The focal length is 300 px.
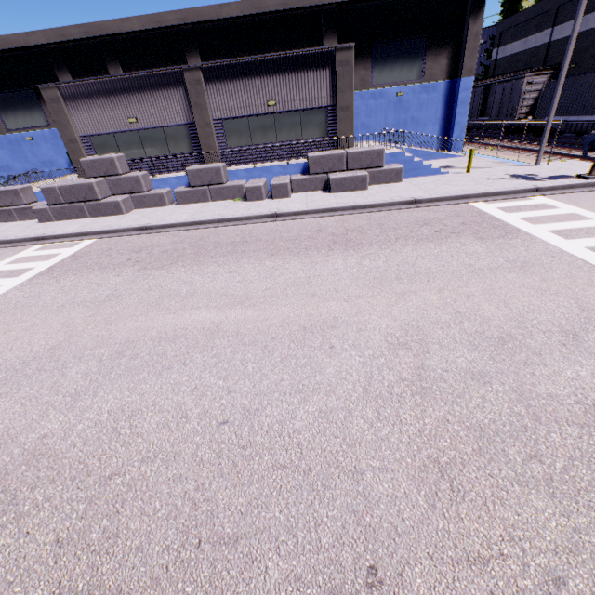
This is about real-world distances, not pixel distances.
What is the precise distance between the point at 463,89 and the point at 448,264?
2252 cm

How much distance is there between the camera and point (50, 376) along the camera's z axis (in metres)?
5.52

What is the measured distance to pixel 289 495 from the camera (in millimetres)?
3338

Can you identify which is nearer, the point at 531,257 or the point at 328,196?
the point at 531,257

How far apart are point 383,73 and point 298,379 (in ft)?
86.1

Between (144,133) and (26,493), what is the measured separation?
19167 mm

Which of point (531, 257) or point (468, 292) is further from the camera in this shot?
point (531, 257)

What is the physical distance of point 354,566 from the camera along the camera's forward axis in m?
2.76

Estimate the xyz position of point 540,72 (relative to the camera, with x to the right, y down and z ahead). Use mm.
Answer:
(20162, -18697, 24672)

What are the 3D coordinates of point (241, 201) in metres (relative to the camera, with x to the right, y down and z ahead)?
(-3.02, -5.16, 15.96)

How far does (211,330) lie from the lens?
629cm

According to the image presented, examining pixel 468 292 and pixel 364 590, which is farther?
pixel 468 292

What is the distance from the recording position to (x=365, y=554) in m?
2.83

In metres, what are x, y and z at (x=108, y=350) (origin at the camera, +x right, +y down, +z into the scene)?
(-3.85, 1.07, 6.06)

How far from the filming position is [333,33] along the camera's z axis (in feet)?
68.5

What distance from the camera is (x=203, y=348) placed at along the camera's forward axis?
580 centimetres

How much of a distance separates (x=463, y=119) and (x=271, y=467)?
28782 millimetres

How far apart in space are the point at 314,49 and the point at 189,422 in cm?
1819

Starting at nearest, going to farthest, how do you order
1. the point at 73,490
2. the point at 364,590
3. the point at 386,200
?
the point at 364,590, the point at 73,490, the point at 386,200

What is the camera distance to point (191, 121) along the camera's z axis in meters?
17.0

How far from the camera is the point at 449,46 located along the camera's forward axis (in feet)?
70.7

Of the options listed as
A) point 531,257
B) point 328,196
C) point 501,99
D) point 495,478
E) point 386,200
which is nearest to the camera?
point 495,478

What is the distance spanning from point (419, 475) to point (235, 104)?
18973mm
